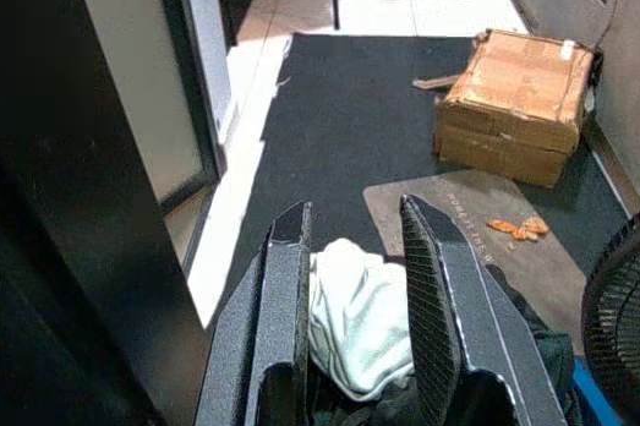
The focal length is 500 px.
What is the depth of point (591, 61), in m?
1.186
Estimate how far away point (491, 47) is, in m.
1.252
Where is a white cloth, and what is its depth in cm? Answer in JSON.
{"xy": [357, 315], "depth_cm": 36.7}
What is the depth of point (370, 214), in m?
1.126
